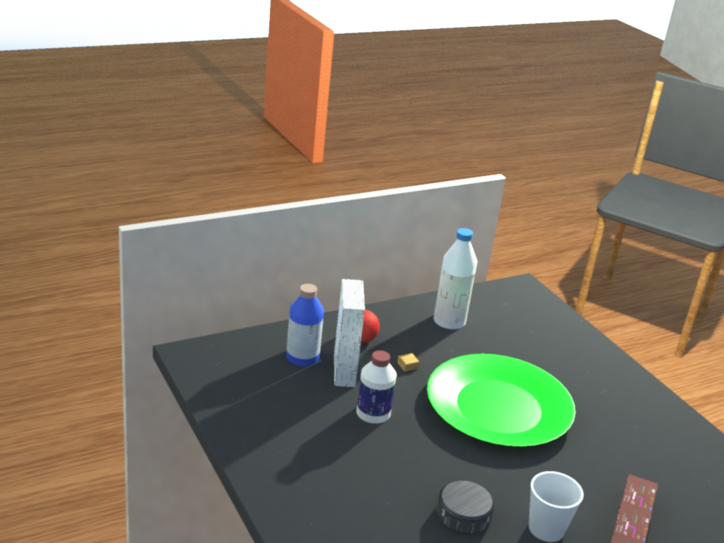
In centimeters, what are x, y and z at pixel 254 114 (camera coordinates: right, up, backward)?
(-55.4, 80.5, -502.9)

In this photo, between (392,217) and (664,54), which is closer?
(392,217)

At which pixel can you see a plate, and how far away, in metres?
(500,399), 1.759 metres

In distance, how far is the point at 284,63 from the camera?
468.0 centimetres

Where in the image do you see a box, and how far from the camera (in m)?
(348, 332), 1.693 m

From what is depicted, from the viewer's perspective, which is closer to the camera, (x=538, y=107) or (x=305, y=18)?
(x=305, y=18)

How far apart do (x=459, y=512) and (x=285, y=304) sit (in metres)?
0.778

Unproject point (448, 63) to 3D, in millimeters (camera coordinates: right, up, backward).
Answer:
(539, 1291, -6089)

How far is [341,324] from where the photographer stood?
1684 millimetres

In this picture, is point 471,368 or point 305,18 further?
point 305,18

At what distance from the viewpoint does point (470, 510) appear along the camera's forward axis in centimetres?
146.2

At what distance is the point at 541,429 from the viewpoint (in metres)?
1.689

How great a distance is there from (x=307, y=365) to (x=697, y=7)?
538.1 cm

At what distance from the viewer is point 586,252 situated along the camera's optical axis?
408.5 cm

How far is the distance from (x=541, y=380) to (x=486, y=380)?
10.1 centimetres

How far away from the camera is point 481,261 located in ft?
7.626

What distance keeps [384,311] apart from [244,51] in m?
4.228

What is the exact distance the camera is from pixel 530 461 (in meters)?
1.627

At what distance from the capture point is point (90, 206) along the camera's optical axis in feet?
13.070
